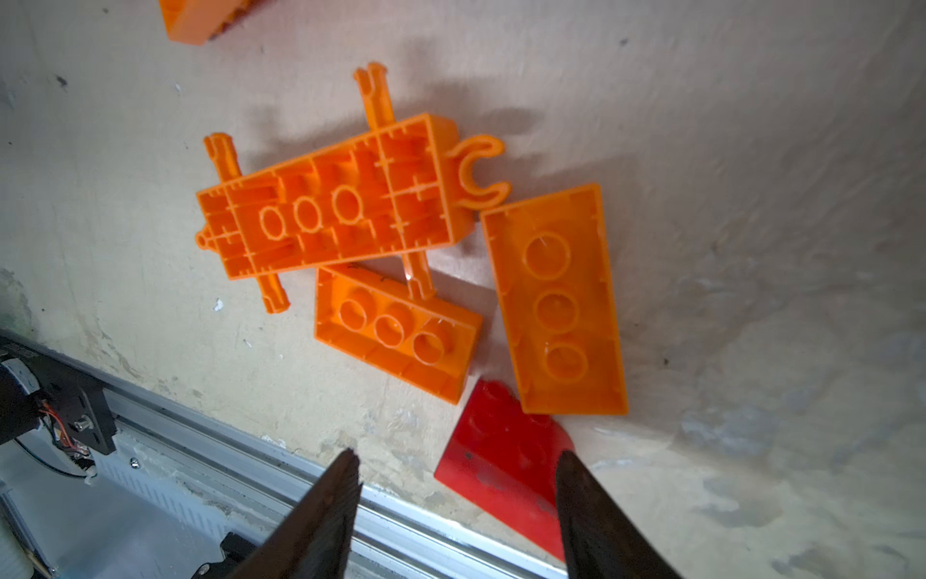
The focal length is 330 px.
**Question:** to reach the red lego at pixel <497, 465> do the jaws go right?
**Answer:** yes

